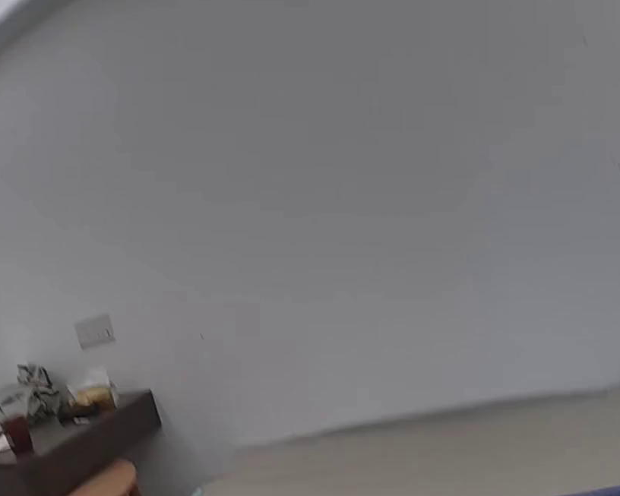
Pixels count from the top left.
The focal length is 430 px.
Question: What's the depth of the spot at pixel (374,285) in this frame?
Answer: 1.24 metres

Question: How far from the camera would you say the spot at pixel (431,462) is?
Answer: 0.93 metres

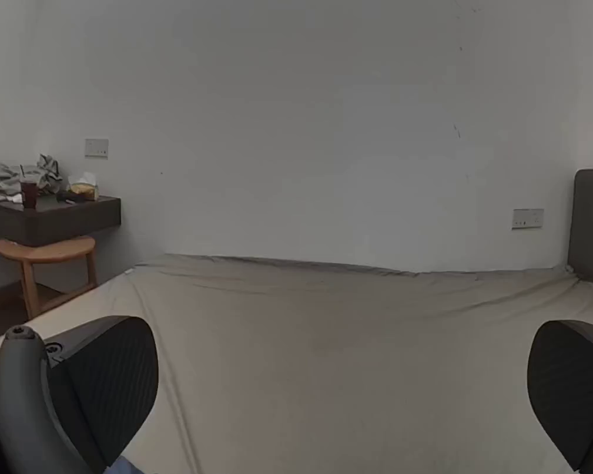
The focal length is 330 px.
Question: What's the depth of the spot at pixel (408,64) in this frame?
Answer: 1.27 metres

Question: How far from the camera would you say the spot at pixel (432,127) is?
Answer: 1.32 metres

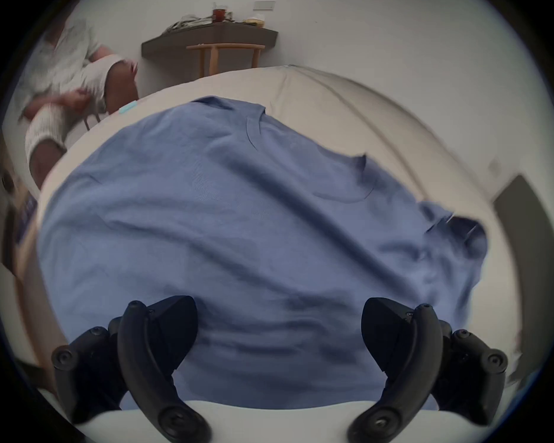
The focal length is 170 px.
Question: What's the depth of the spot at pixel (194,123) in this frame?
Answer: 0.18 metres

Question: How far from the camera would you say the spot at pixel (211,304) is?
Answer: 0.11 metres

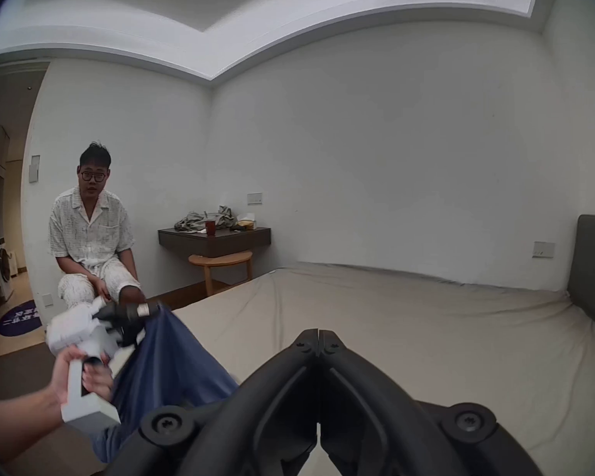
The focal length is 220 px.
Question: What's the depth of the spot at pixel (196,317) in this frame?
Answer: 0.84 metres

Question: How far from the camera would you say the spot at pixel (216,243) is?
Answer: 1.41 metres

